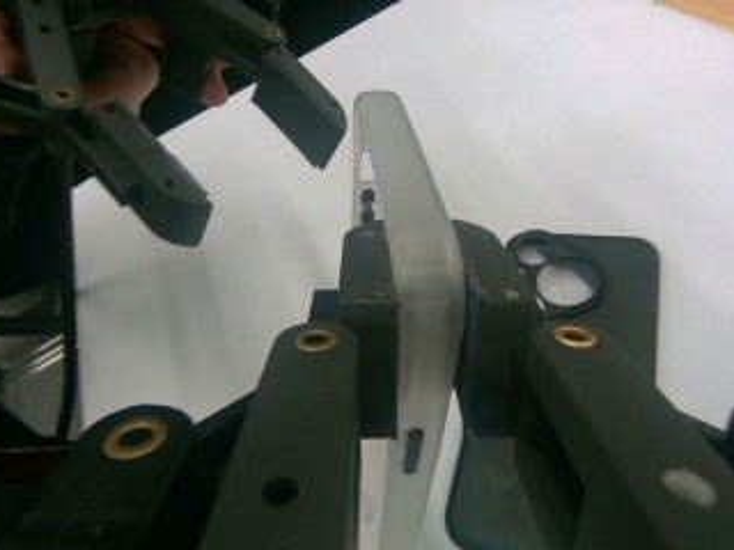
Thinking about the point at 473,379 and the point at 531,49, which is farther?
the point at 531,49

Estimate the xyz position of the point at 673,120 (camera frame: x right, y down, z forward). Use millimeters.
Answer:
(190, -96, 302)

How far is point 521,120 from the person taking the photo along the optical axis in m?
0.34

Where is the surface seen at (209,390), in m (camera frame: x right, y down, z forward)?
(-0.093, 0.069, 0.298)

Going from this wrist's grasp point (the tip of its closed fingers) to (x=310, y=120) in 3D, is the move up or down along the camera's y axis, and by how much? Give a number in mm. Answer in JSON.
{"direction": "up", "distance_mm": 63}

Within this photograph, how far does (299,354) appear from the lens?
73mm

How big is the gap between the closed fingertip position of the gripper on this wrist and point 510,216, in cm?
20.7

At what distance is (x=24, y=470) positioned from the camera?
36.2 cm

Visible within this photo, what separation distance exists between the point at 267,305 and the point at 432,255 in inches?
9.78

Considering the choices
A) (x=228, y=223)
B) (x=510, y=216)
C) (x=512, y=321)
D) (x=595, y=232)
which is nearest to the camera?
(x=512, y=321)

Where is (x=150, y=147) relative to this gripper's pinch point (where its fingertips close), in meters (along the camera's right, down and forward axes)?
(-0.070, -0.041, 0.024)

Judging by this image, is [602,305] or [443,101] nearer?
[602,305]

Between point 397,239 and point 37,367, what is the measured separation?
5.495 ft

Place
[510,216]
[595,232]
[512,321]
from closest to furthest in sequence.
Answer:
1. [512,321]
2. [595,232]
3. [510,216]

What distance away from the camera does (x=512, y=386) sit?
81mm

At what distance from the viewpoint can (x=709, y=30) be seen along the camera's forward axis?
33.6cm

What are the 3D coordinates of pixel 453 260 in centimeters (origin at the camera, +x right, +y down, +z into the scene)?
(1.5, -0.3, 8.7)

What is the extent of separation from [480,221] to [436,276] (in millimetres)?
230

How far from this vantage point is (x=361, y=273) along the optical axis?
8.9 cm

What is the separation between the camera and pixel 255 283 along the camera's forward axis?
0.34 metres

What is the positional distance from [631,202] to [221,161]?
32.5 cm

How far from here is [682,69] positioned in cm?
32.4

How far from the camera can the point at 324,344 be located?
0.248 feet

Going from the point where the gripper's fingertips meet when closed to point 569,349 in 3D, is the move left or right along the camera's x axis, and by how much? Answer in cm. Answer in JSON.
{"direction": "right", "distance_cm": 1.8}

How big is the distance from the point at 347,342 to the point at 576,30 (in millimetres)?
403

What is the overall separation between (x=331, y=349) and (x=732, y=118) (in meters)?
0.33

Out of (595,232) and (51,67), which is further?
(595,232)
